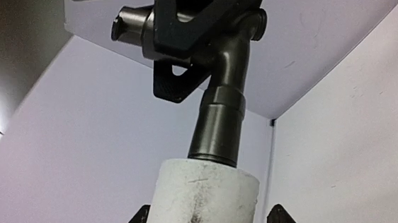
In the wrist cam view, is the fitting near (203, 203) up or down from where the gripper points, and by how much, in cm? 2.7 up
In the wrist cam view, is the faucet near (224, 111) up or down from where the gripper points, and by how much, in cm? 4.3 up
how far ahead along the gripper direction is the faucet near (224, 111)
I need it in cm. Digits only. 1.4
How big is the sideways gap from the hand to the faucet near (224, 111), and which way, in cm? 0.3 to the right
How far does the fitting near (203, 203) sit to either side of the jaws, in cm? 0.4 to the left
Tell me how far into the scene the fitting near (203, 203) sits, measured from the camera. I need it in cm. Digits only. 6.8
